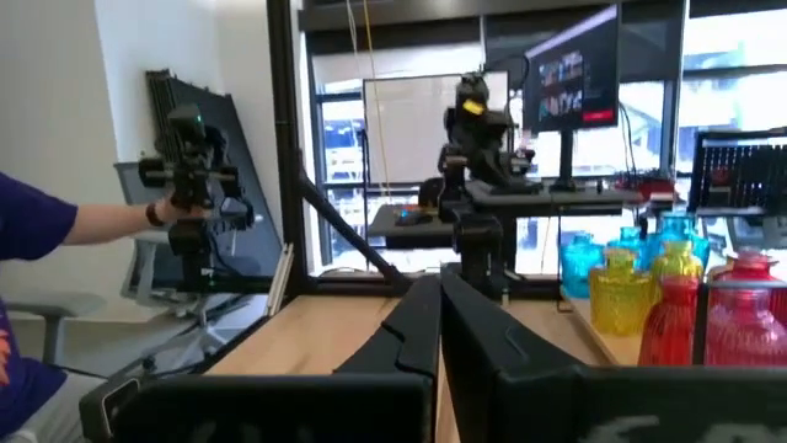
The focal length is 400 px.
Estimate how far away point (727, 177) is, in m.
1.976
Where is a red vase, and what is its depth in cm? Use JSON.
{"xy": [668, 336], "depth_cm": 35.6}
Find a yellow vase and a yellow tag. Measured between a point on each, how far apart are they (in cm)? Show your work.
Yellow vase: pixel (621, 305), depth ≈ 48.9 cm
Yellow tag: pixel (474, 108), depth ≈ 72.1 cm
Difference in the image plane ≈ 33.8 cm
Depth difference = 72.1 − 48.9 = 23.2 cm
Total distance = √(difference in the image plane² + depth difference²) = √(33.8² + 23.2²) = 41.0 cm
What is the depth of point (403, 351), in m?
0.064
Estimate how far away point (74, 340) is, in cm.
260.6
